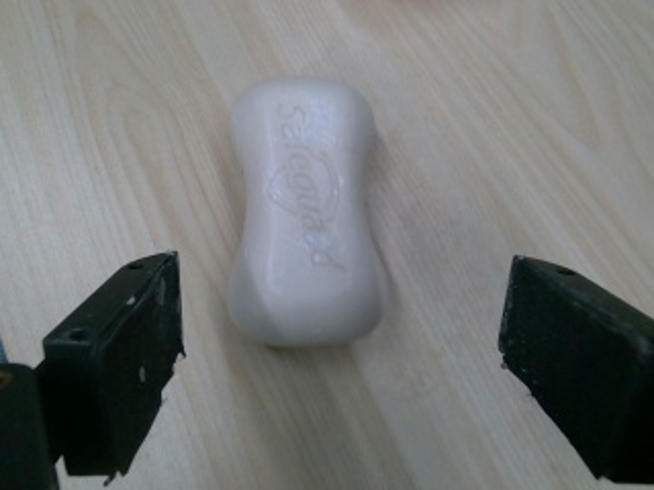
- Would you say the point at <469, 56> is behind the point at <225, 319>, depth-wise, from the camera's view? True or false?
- true
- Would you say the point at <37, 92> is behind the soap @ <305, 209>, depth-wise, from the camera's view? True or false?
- true
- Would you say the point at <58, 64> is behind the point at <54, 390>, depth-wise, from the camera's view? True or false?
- true
